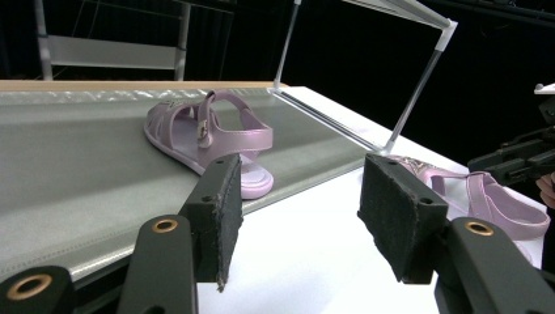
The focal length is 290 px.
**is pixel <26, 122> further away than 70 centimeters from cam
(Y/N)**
N.

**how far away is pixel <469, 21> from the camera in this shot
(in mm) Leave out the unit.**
1063

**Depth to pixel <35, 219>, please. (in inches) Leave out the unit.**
7.4

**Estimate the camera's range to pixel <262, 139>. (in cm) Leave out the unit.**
23.8

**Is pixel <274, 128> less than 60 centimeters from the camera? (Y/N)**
Y.

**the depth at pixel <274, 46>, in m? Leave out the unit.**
1.655

